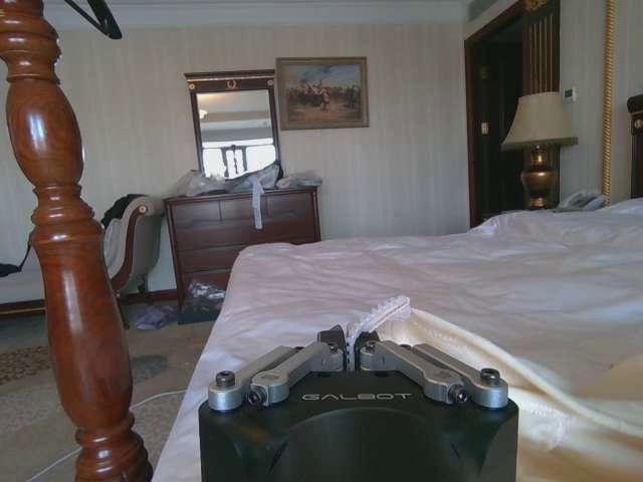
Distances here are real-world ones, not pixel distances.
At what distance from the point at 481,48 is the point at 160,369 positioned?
12.112ft

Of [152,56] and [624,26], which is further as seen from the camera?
[152,56]

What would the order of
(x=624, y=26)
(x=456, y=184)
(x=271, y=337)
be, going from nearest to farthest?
1. (x=271, y=337)
2. (x=624, y=26)
3. (x=456, y=184)

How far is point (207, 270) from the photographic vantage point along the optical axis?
10.151 ft

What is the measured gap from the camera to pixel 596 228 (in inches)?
48.05

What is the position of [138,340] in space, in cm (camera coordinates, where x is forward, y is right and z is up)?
(250.6, -118.1, -60.1)

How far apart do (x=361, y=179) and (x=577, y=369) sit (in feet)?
10.925

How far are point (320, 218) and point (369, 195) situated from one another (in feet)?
1.665

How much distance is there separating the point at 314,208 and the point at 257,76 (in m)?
1.275

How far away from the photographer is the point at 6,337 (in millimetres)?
2773

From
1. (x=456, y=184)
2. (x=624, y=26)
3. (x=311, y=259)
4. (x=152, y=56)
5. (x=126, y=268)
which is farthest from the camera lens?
(x=456, y=184)

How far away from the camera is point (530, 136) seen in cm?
241.8

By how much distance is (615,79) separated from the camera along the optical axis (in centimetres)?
221.8

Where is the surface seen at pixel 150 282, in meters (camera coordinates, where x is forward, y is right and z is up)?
(3.501, -1.540, -0.321)

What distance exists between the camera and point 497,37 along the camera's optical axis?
352.4 centimetres

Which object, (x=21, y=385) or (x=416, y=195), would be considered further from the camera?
(x=416, y=195)

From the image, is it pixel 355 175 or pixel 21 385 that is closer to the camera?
pixel 21 385

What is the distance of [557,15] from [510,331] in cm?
284.5

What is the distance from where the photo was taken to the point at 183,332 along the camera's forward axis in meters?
2.603

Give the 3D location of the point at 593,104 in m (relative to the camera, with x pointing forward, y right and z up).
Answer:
(2.377, 1.629, 0.858)

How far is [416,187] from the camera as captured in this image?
12.492 ft

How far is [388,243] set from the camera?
156.3 centimetres

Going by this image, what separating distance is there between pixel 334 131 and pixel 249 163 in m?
0.821
